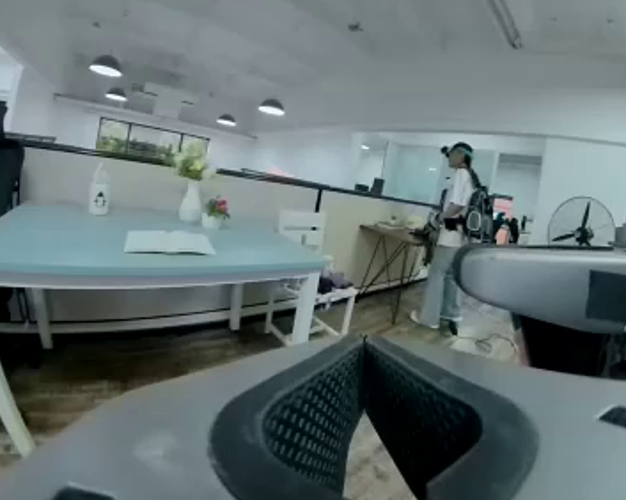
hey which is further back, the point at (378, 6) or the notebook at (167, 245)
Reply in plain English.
My answer is the point at (378, 6).
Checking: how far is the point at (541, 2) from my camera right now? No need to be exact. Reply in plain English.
1.4 m, roughly.
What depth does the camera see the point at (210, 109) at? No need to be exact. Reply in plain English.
Roughly 6.1 m.
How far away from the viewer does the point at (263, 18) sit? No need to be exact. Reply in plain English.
3.3 m.
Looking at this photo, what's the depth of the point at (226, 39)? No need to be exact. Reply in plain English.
4.0 m or so.
